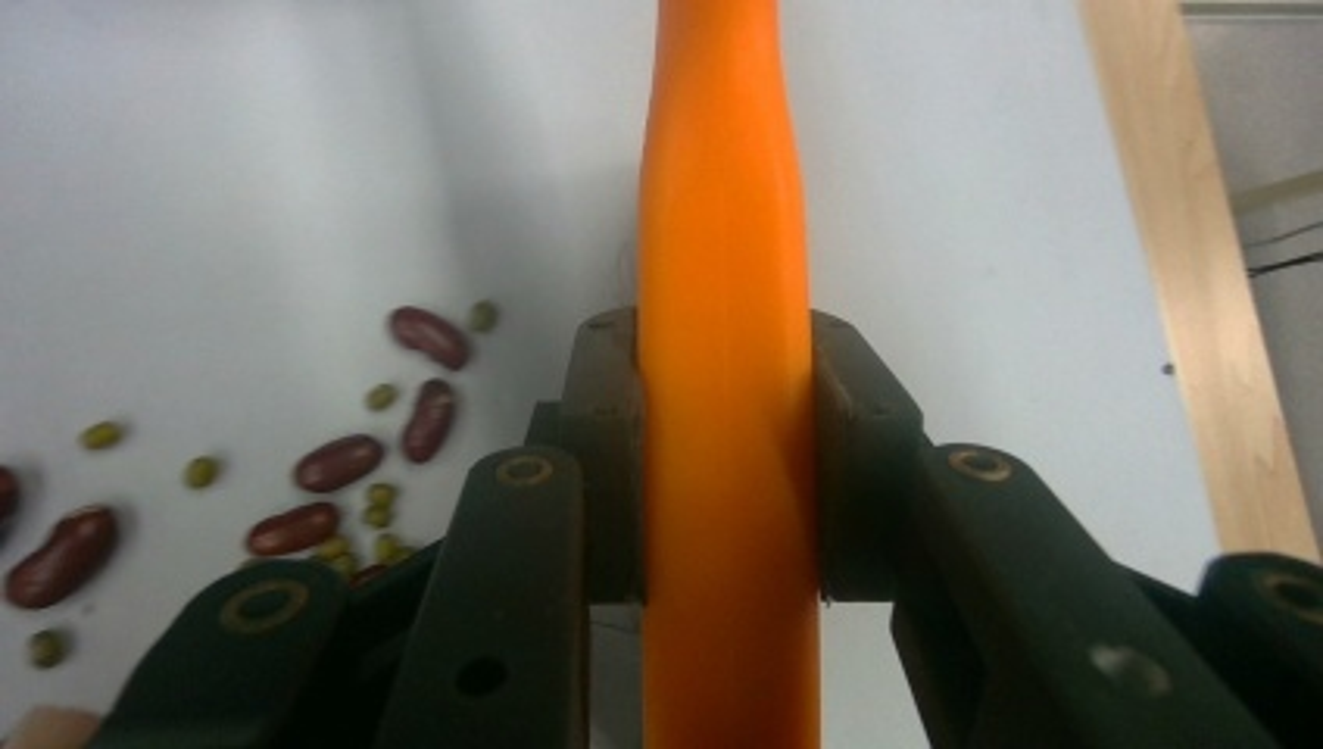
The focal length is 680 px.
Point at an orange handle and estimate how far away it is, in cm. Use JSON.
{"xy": [722, 276], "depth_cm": 7.0}
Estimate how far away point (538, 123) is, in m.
0.141
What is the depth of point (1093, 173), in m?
0.214
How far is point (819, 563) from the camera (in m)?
0.072
